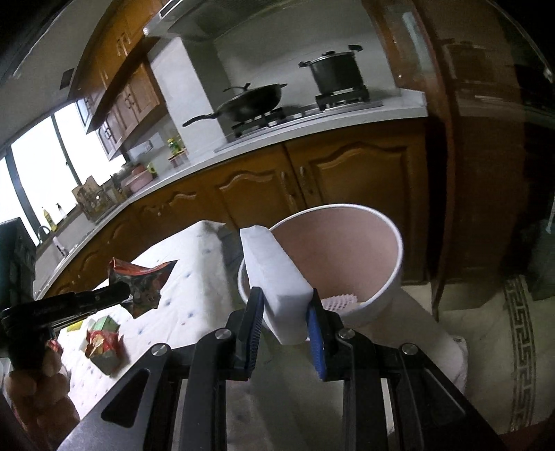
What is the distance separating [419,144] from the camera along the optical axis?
483mm

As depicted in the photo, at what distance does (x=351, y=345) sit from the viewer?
0.07 metres

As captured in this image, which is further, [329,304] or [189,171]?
[189,171]

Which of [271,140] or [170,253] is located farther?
[271,140]

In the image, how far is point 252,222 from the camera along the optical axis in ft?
3.12

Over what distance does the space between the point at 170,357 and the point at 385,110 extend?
2.072 feet

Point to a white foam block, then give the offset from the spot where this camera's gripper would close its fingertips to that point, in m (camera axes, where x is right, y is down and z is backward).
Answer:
[274,274], offset (-0.005, -0.016, 0.012)

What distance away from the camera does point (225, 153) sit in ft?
2.46

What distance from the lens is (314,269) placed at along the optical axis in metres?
0.38

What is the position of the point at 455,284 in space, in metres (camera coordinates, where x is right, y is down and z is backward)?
(0.689, 0.183, -0.617)

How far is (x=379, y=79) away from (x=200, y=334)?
1225 millimetres

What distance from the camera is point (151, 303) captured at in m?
0.17

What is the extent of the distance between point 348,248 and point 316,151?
0.42 m

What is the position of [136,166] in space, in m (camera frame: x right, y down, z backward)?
(-1.533, -0.764, -1.790)

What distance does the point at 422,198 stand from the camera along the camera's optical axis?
1.909ft

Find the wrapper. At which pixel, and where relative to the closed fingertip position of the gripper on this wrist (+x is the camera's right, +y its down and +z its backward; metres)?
[142,283], offset (-0.133, 0.006, -0.040)

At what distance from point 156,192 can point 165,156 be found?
0.60 m

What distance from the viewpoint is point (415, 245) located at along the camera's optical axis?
2.311ft
